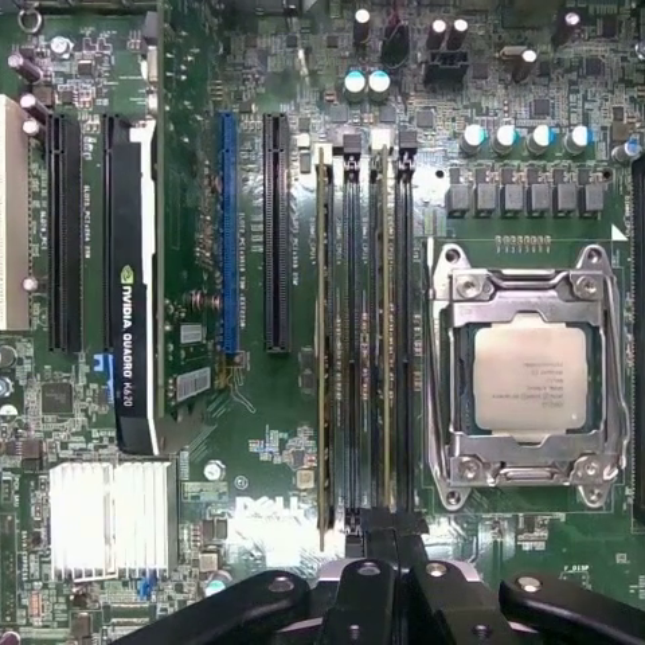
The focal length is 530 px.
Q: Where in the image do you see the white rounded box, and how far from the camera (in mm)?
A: Not in frame.
Q: At which pixel can you see a silver heatsink, and how far away, in mm?
A: x=113, y=518, 197 mm
Q: Give a pixel on a black graphics card, and its distance along the optical axis in mm.
A: x=133, y=294, 137 mm
Q: Locate the CPU socket and estimate the distance from the camera (mm).
A: x=527, y=376, 201 mm
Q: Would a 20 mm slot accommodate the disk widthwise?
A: Disk not visible.
